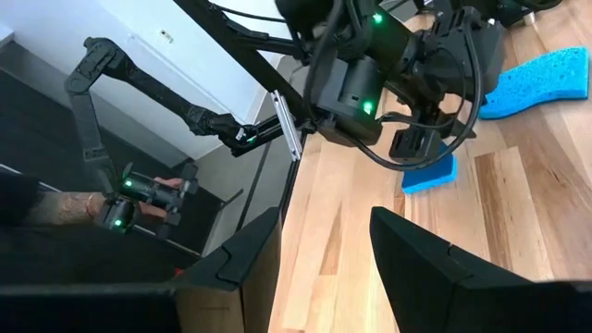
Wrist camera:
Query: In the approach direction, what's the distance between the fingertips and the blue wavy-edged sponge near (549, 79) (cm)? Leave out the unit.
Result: 24.6
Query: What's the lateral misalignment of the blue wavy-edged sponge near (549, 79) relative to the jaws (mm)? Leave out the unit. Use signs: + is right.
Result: 263
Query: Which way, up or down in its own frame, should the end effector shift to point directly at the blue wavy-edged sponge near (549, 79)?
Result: up
